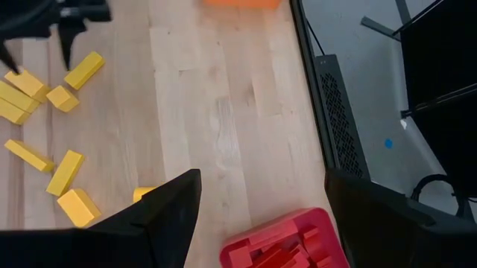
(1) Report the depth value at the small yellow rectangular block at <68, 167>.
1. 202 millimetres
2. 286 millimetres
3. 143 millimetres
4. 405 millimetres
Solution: 4
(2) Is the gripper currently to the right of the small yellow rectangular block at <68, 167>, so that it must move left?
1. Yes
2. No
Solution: 1
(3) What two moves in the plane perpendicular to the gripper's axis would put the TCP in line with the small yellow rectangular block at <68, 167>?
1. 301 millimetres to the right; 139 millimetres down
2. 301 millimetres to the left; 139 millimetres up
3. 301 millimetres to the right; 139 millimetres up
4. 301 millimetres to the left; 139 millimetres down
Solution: 4
